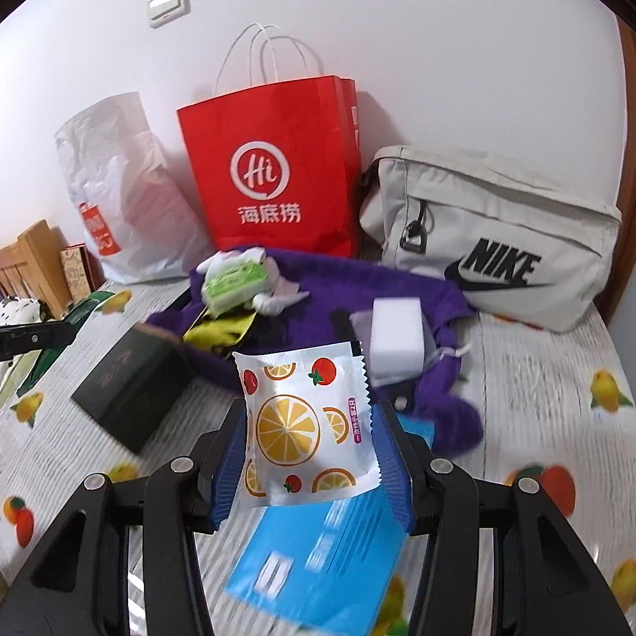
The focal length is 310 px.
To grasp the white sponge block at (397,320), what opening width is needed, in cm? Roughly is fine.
5
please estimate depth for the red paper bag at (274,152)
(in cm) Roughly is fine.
34
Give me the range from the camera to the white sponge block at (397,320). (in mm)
288
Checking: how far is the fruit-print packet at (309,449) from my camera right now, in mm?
110
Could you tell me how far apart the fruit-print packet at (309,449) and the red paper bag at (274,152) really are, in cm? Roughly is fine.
36
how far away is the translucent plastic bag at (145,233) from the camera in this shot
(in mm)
400
